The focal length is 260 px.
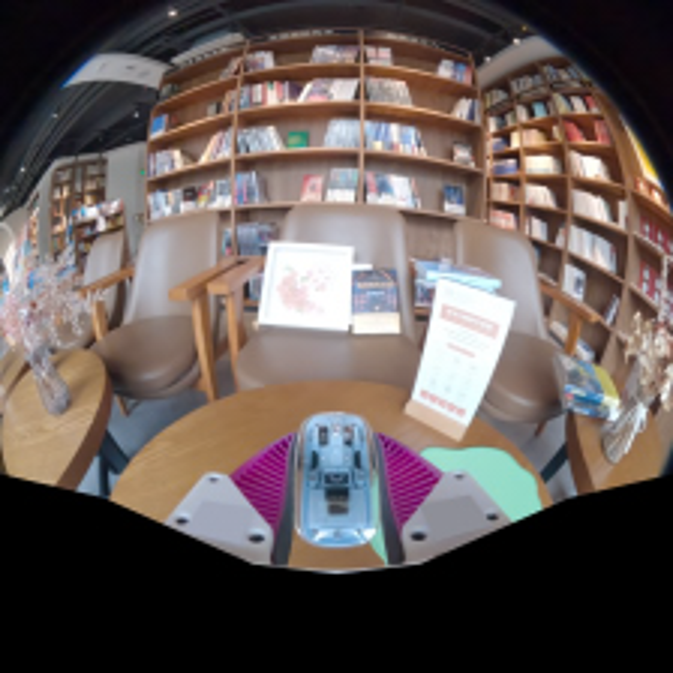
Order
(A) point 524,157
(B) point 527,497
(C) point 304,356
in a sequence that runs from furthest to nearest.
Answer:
(A) point 524,157 → (C) point 304,356 → (B) point 527,497

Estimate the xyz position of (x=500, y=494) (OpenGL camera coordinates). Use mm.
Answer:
(216, -210, -246)

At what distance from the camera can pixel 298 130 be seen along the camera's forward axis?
1.515 metres

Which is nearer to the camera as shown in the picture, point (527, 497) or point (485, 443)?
point (527, 497)

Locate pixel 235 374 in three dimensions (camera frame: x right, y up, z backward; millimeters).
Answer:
(-266, -102, -655)

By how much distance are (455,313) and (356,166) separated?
1.845 m

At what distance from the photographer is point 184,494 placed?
24.0 cm

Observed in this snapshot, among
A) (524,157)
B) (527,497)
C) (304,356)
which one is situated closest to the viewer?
(527,497)

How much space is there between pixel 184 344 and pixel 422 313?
1.611m

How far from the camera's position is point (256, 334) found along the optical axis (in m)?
0.804

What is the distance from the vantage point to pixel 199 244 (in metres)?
0.887

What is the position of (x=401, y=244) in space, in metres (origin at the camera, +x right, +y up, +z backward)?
(0.228, 0.321, -0.878)

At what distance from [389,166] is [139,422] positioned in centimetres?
224.0

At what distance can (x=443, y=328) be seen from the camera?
0.325 metres

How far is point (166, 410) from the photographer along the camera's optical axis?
3.391ft

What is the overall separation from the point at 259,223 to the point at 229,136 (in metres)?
0.743

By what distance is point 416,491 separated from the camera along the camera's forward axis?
0.290 ft

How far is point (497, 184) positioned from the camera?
2505 millimetres

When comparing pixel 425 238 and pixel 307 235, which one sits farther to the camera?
pixel 425 238

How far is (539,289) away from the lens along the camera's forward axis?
88.4 centimetres

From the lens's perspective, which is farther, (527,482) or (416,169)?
(416,169)

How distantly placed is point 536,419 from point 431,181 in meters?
1.814

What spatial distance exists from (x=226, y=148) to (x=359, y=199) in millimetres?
1036
